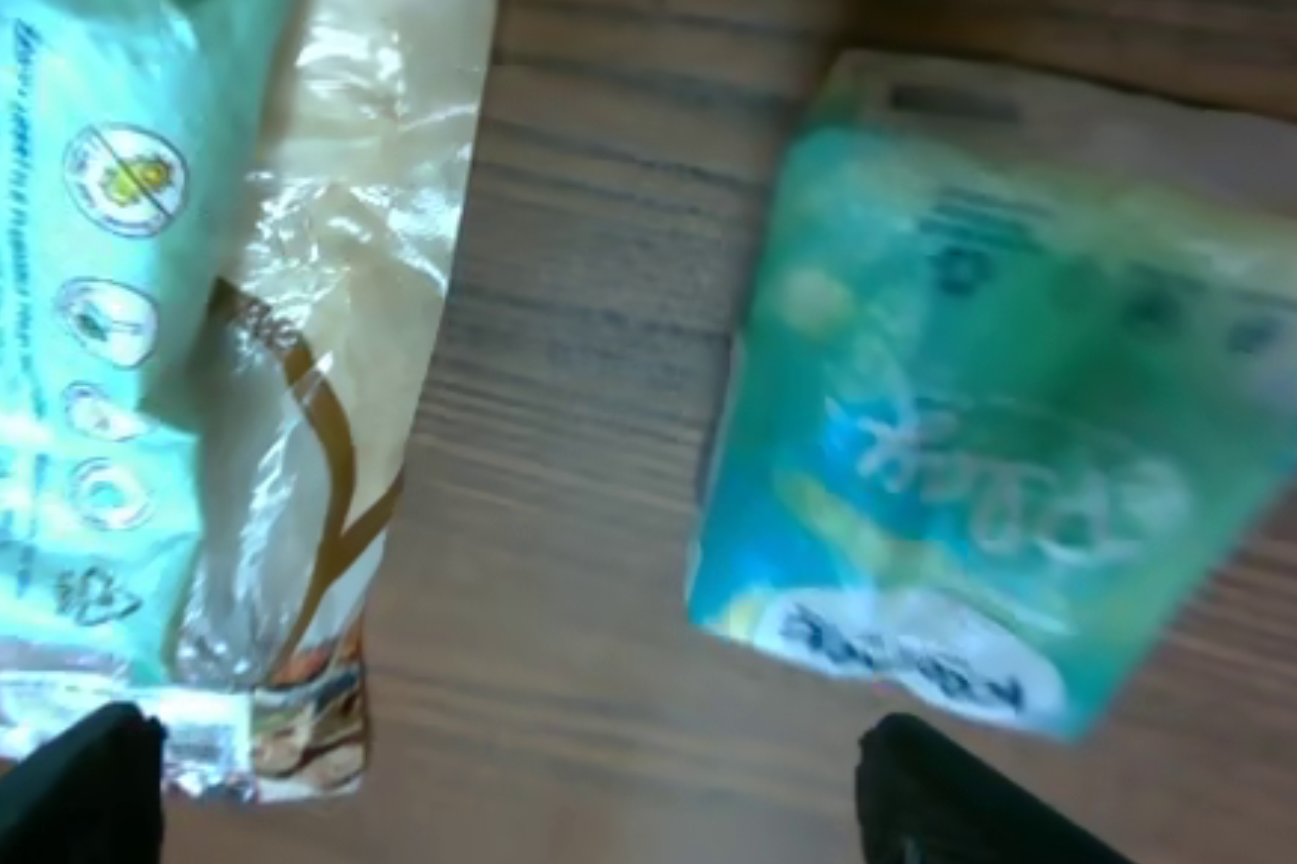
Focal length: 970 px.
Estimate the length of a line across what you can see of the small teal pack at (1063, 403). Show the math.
True size ≈ 7.4 cm
Endpoints: (985, 718), (1141, 96)
Size in the image = √((1141 − 985)² + (718 − 96)²) = 641 px
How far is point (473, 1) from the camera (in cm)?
11.1
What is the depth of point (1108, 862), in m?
0.06
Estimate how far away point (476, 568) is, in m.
0.18
